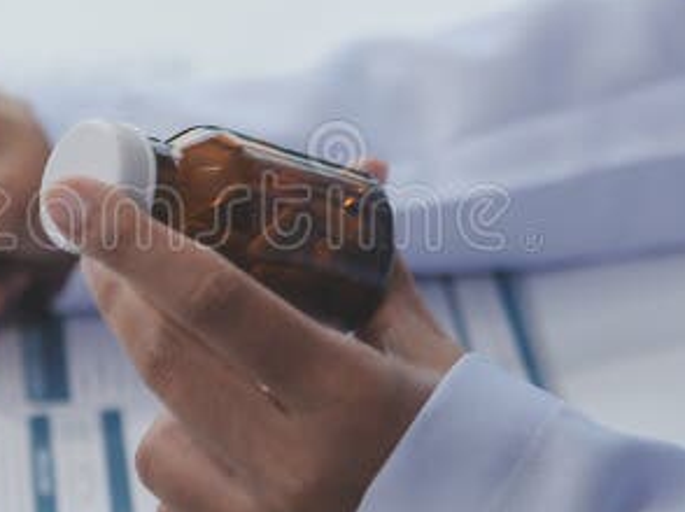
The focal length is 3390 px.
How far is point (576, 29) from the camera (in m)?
0.985
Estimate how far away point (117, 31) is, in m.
1.073
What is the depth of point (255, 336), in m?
0.735
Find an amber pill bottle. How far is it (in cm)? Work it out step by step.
Pixel: (248, 210)
Edge pixels: (66, 136), (387, 266)
Size in the image = √((387 - 66)² + (266 - 136)²) = 346 px
Actual size ≈ 7.9 cm
Distance = focal length · actual size / size in the image = 3390 · 7.9 / 346 = 77.4 cm
